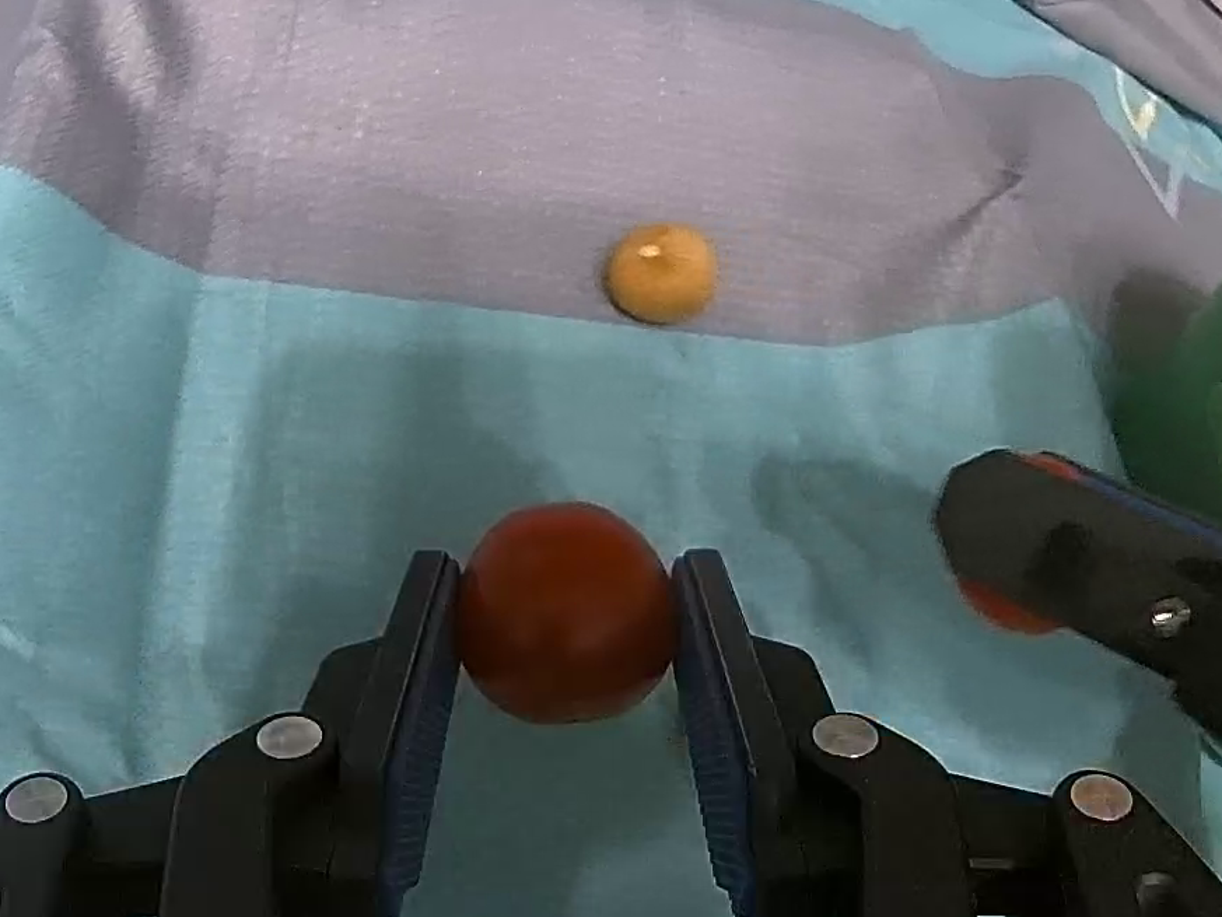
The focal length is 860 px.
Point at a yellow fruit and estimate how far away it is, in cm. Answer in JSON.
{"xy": [658, 272], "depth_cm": 20.9}
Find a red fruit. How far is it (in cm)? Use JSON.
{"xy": [567, 608], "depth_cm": 10.7}
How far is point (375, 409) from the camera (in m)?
0.186
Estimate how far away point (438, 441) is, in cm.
18.7
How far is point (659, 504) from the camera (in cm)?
19.7
